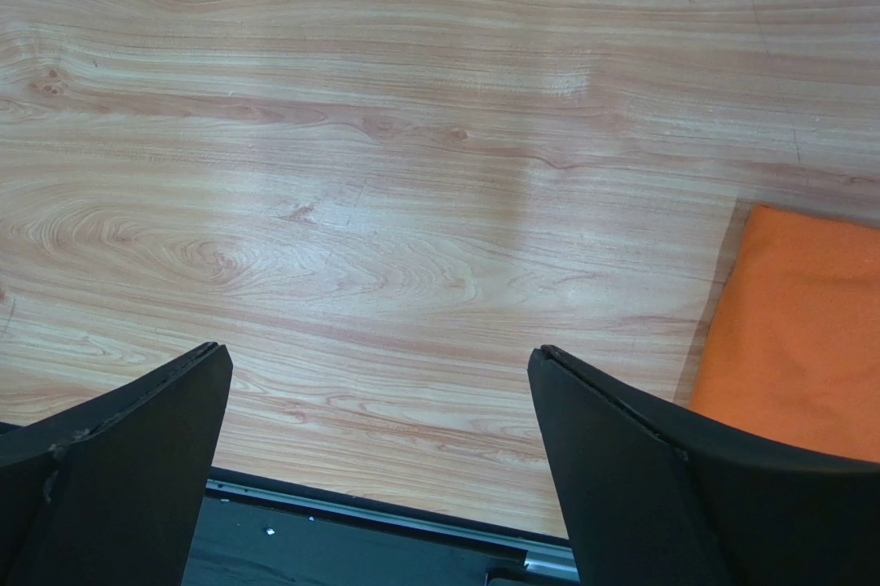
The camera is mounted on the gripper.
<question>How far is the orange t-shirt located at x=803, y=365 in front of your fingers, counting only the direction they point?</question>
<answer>6.3 centimetres</answer>
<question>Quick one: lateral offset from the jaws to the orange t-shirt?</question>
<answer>right: 22.5 centimetres</answer>
